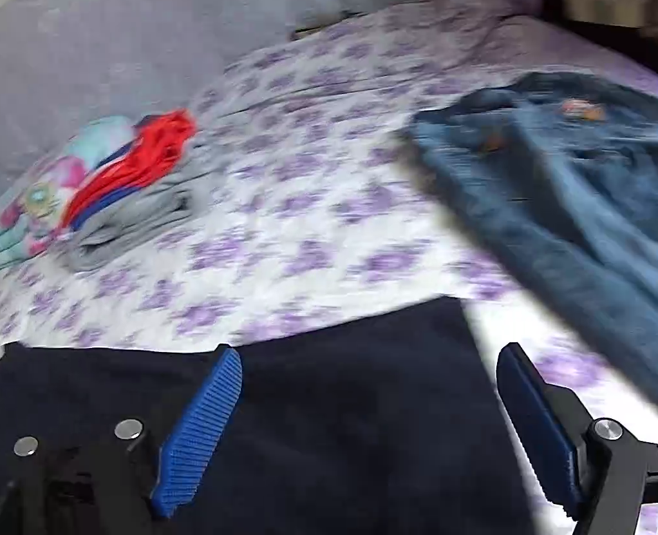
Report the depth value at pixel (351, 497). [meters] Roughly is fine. Roughly 0.16 m from the viewpoint.
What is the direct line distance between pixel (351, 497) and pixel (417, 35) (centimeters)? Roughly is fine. Around 77 cm.
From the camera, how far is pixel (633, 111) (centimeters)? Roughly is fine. 30 cm from the camera.
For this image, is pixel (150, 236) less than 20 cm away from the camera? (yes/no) No.
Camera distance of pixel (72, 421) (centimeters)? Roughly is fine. Around 24 cm.
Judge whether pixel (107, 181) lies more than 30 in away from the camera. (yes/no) No.
